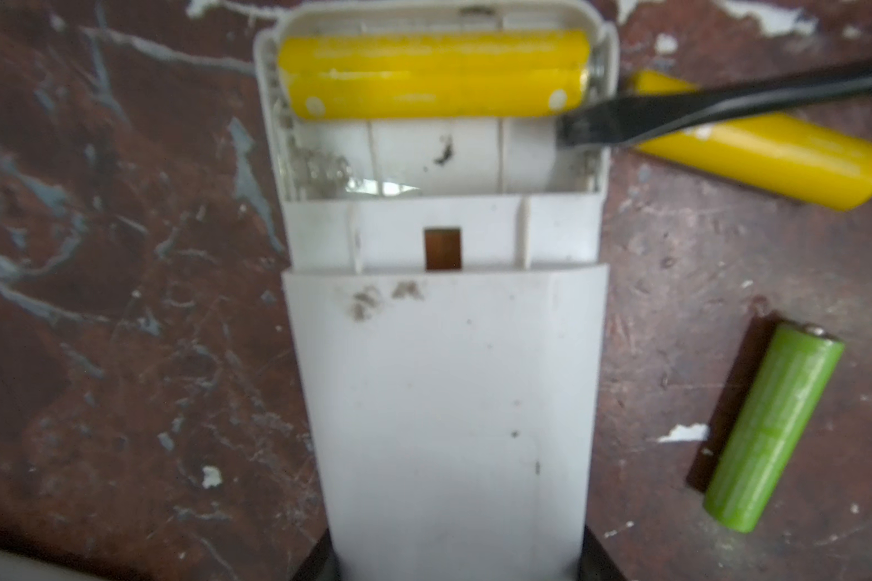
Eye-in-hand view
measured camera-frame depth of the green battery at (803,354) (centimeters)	7.0
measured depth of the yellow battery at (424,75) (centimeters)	5.4
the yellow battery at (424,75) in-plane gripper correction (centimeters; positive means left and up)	(0.5, 9.4)
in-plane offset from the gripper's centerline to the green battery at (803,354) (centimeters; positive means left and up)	(-6.4, 5.3)
